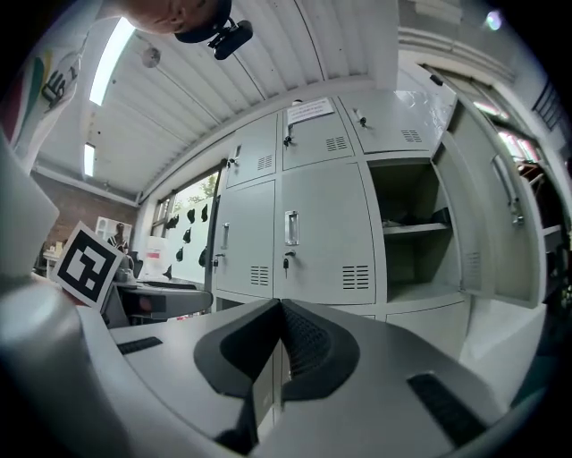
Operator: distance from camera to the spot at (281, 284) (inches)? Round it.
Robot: approximately 15 inches
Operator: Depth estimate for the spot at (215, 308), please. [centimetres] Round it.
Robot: approximately 48 centimetres
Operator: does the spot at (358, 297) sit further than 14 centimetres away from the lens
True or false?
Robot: true
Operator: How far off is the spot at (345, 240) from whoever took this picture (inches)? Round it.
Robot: approximately 14 inches
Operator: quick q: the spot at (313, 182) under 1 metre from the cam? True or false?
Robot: true
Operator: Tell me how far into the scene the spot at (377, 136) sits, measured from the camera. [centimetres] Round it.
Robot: approximately 35 centimetres
